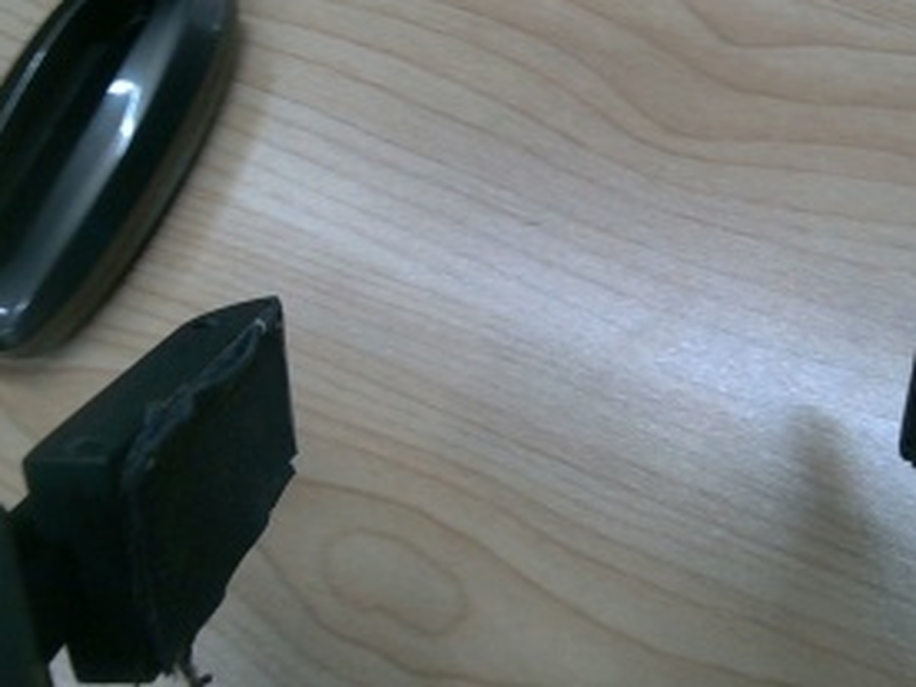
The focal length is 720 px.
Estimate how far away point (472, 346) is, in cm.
13.0
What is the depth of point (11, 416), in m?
0.134
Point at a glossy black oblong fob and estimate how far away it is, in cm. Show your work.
Pixel: (81, 147)
Edges: (22, 59), (193, 154)
Size in the image = sqrt((193 - 22)^2 + (154 - 59)^2) = 196 px
Actual size: about 3.7 cm
Depth = focal length * actual size / size in the image = 720 * 3.7 / 196 = 13.6 cm
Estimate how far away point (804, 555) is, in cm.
11.3
